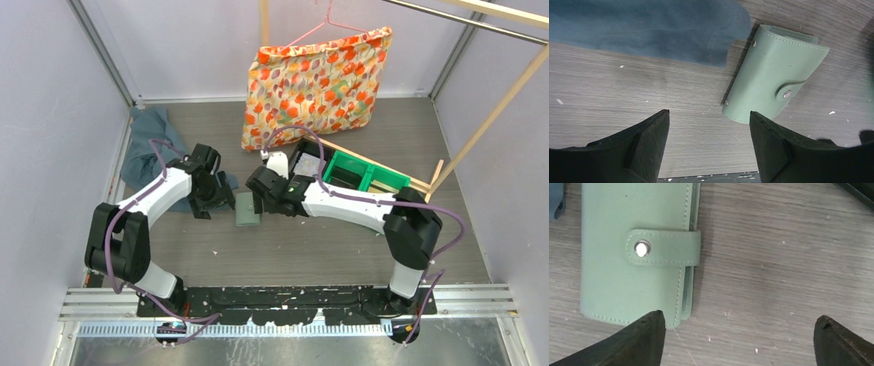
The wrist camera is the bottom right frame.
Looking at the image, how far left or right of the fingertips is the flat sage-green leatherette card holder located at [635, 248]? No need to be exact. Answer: left 6 cm
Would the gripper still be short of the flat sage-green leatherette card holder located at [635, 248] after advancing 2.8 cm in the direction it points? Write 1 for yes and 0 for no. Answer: 1
